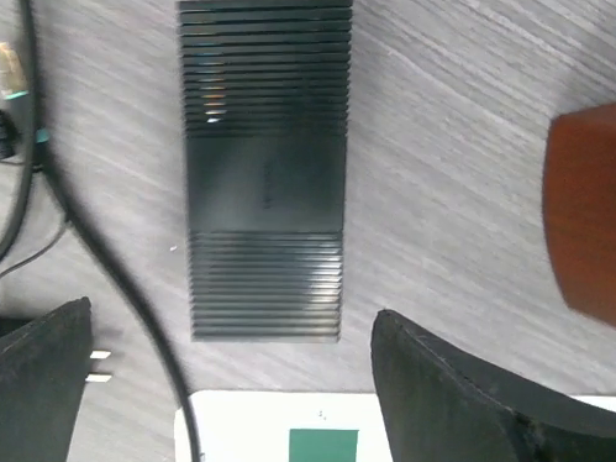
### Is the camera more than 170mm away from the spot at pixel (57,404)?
No.

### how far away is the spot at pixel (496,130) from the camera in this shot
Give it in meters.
0.247m.

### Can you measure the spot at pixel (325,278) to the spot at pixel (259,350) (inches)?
2.4in.

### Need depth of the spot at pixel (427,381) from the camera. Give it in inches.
4.1in.

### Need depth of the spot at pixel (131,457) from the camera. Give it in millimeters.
277mm.

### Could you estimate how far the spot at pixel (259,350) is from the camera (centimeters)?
26.6cm.

